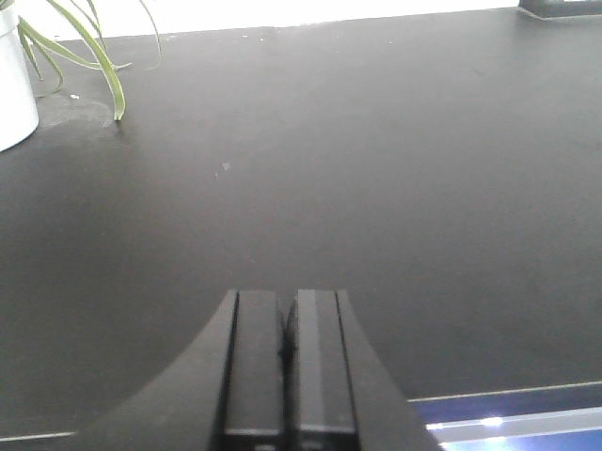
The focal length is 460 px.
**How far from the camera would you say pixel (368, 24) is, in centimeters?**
Around 85.6 centimeters

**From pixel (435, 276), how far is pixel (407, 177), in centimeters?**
Around 12.5 centimeters

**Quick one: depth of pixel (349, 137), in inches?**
Around 18.6 inches

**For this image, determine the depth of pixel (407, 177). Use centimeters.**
Around 40.7 centimeters

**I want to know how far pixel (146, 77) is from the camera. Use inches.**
Around 25.9 inches

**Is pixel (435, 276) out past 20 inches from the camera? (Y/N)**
N

